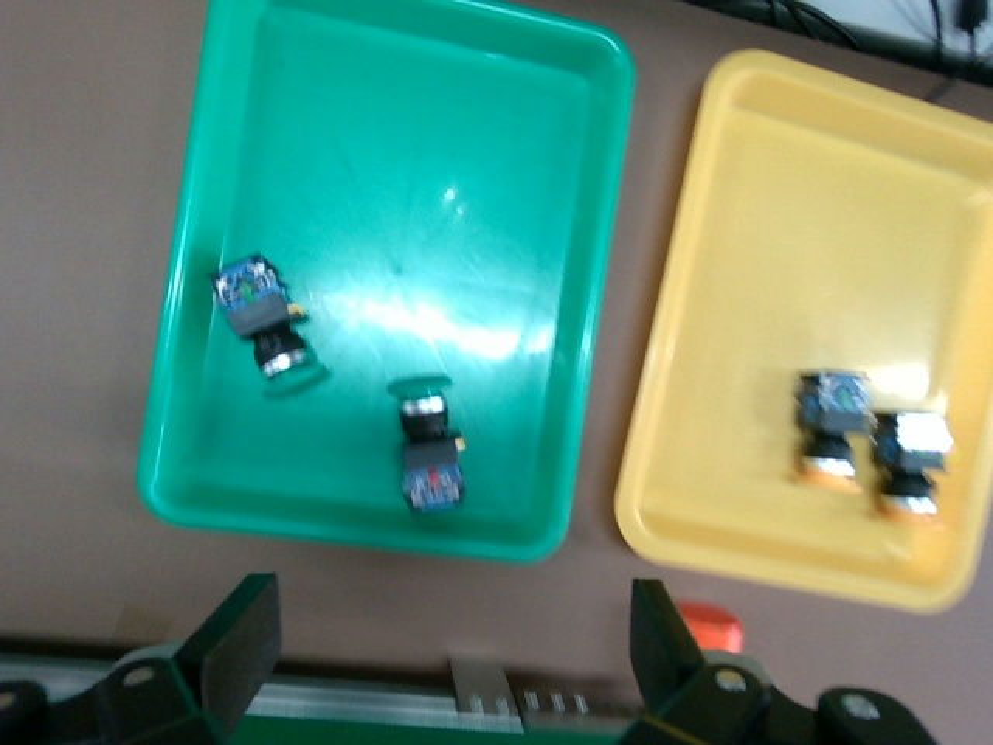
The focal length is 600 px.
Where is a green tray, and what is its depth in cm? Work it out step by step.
Position in the image: (415, 154)
Opposite edges: (175, 239), (598, 302)
Span in pixels = √((598 - 175)² + (302 - 239)²) = 428 px
Real span ≈ 25.0 cm
Distance = focal length · real span / span in pixels = 600 · 25.0 / 428 = 35.0 cm
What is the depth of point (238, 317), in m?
0.335
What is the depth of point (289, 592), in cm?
37.2
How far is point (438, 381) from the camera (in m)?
0.383
